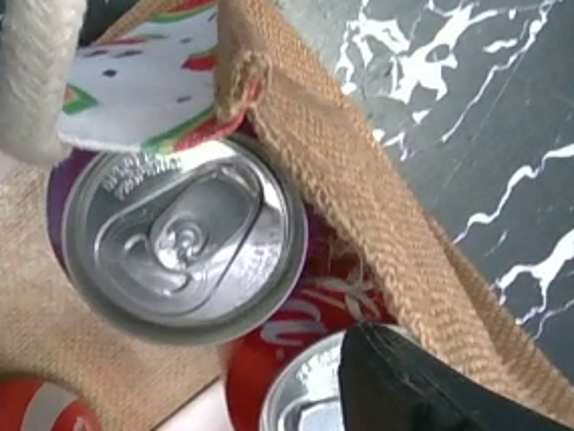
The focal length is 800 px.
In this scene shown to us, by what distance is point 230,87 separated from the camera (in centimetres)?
13.0

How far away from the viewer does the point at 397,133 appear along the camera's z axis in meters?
0.298

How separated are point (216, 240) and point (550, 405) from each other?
9.0 cm

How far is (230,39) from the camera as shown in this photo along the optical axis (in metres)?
0.151

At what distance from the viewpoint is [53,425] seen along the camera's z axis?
269 mm

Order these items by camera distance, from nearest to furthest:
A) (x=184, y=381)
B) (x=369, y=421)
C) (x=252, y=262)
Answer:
1. (x=369, y=421)
2. (x=252, y=262)
3. (x=184, y=381)

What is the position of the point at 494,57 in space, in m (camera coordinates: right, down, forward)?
(0.074, -0.056, 0.296)

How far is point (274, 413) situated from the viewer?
0.625 feet

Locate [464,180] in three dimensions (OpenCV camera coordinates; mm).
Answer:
(66, -13, 309)

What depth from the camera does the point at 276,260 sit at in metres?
0.179

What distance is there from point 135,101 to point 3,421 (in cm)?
15.8

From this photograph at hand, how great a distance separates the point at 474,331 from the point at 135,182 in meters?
0.080

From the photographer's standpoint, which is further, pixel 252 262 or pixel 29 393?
pixel 29 393

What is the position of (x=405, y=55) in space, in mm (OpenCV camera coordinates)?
(41, -57, 290)

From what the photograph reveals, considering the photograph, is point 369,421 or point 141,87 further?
point 141,87

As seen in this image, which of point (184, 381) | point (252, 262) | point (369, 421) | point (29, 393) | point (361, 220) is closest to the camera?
point (369, 421)

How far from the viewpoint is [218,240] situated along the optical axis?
0.174 meters

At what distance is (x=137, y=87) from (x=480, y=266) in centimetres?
19.4

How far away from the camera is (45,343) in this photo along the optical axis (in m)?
0.297

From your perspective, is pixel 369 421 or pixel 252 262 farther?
pixel 252 262

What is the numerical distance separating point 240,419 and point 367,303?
0.048m

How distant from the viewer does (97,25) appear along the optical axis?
0.872 feet
